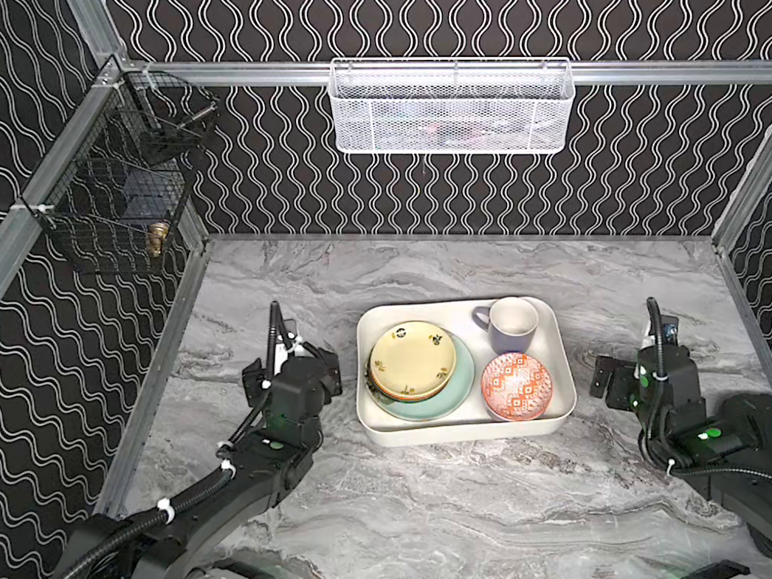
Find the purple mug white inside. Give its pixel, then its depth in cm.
(511, 323), 105.1 cm
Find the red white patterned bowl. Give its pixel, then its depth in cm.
(516, 385), 94.8 cm
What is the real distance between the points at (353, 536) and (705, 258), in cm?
91.6
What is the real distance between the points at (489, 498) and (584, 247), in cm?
60.3
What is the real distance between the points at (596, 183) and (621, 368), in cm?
52.6
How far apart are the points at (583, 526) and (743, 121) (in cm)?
79.1
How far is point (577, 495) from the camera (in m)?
0.876
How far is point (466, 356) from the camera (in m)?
0.995
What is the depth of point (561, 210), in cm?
122.1
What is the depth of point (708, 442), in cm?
60.9
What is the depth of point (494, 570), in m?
0.808
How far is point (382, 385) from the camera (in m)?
0.942
